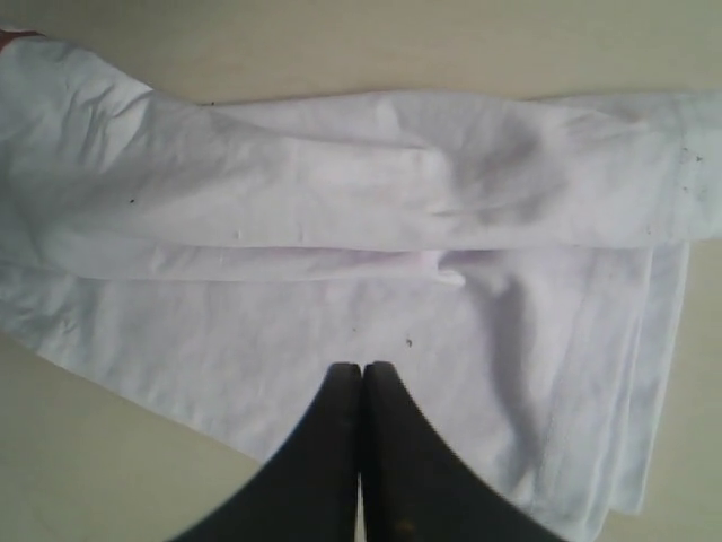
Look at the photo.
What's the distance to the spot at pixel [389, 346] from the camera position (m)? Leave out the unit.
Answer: 0.258
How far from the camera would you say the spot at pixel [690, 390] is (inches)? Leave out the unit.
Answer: 8.6
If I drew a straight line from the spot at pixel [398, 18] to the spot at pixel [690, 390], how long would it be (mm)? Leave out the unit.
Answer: 218
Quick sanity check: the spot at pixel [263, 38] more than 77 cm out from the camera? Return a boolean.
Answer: false
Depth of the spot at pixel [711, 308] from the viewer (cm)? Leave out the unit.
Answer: 22.1
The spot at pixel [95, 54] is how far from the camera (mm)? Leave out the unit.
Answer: 354
